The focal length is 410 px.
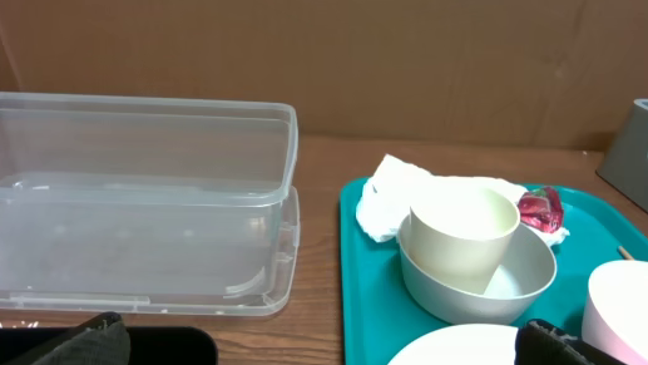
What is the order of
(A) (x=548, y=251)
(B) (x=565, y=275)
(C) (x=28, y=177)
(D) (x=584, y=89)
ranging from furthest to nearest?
(D) (x=584, y=89) → (C) (x=28, y=177) → (B) (x=565, y=275) → (A) (x=548, y=251)

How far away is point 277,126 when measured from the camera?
0.417 meters

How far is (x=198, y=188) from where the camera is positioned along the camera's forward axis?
448 mm

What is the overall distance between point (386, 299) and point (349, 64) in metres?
0.355

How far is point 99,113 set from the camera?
1.337ft

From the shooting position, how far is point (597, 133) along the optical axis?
0.617m

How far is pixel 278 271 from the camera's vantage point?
353 millimetres

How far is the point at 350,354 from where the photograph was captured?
10.49 inches

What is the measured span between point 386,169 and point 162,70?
1.171 feet

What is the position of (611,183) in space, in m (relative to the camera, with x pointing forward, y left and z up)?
(0.532, -0.379, -0.002)

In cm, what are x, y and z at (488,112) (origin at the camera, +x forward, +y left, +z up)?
(60.2, -24.3, 10.4)

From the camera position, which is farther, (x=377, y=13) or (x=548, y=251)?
(x=377, y=13)

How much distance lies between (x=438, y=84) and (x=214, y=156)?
33.2 cm

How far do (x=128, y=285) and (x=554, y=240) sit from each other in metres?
0.373

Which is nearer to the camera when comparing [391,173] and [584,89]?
[391,173]

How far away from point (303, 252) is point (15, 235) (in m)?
0.221

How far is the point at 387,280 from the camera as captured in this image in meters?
0.346

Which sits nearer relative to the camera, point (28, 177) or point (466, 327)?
point (466, 327)

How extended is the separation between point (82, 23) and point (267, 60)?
0.846 feet

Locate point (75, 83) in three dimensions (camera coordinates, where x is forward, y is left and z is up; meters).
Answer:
(0.604, 0.368, 0.147)

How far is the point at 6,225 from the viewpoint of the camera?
273 mm

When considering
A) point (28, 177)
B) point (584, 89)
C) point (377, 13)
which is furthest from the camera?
point (584, 89)

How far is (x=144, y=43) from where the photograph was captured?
0.568 metres
